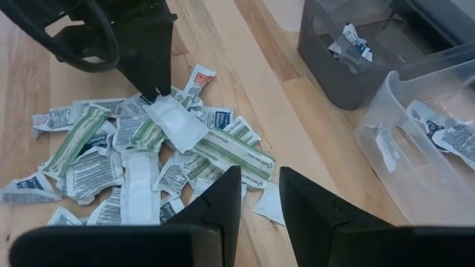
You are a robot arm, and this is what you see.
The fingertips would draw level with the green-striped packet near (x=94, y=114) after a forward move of 0.15 metres.
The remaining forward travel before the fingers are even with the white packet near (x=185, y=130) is 0.13 metres.
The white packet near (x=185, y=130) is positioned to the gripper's left.
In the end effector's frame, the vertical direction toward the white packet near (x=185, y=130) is down.
